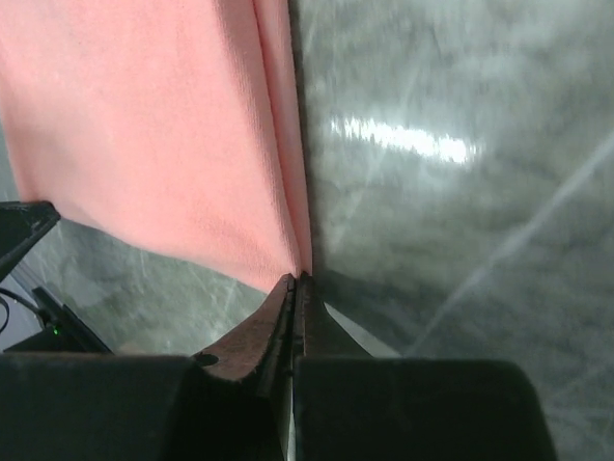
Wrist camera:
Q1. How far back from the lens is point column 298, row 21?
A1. 11.2 cm

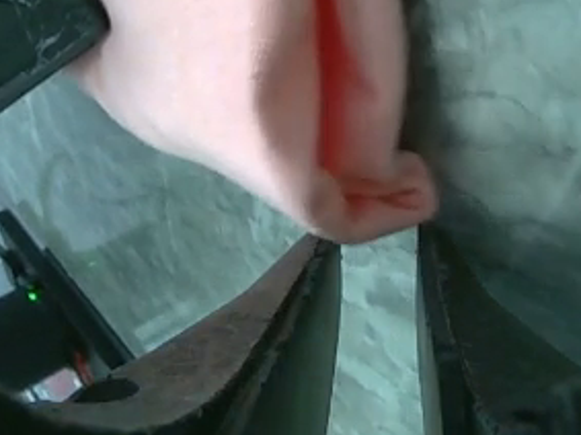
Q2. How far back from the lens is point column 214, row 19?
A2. 14.9 cm

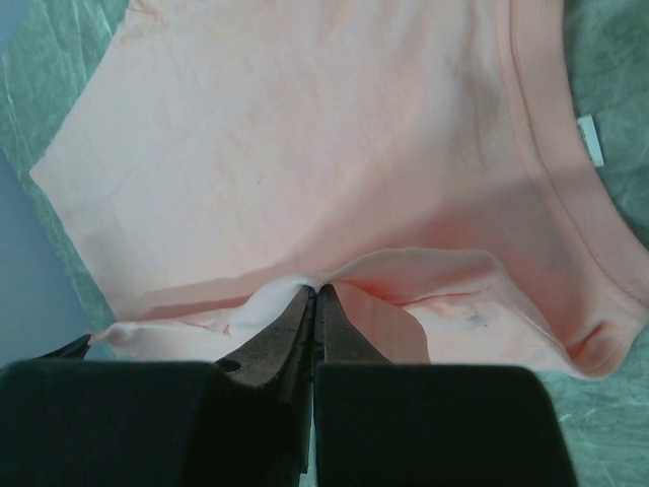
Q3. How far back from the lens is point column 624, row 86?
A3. 16.8 cm

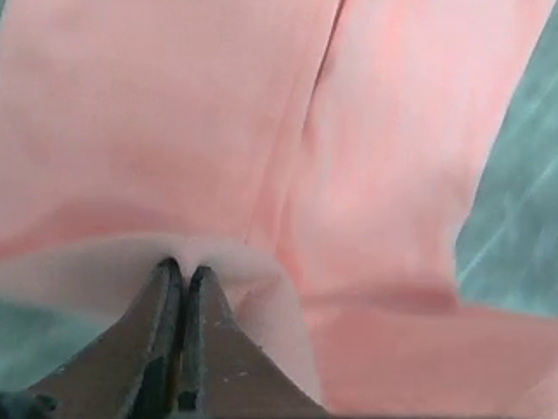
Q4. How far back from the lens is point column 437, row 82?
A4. 29.1 cm

